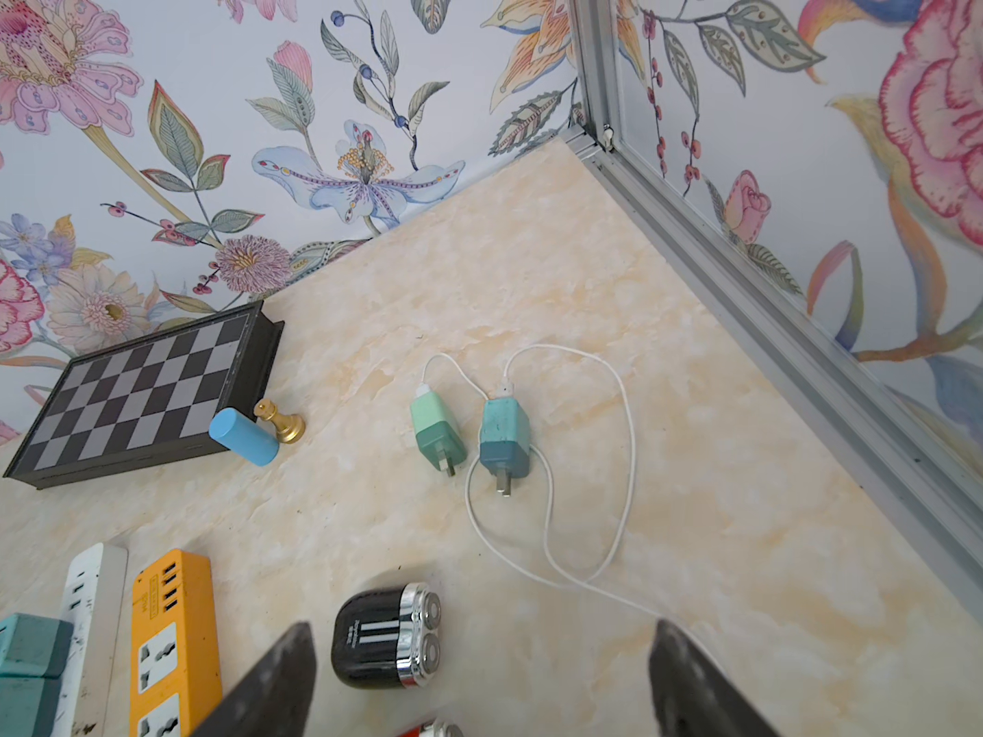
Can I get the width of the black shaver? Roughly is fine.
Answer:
Roughly 0.07 metres.
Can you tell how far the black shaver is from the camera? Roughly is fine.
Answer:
Roughly 0.29 metres.
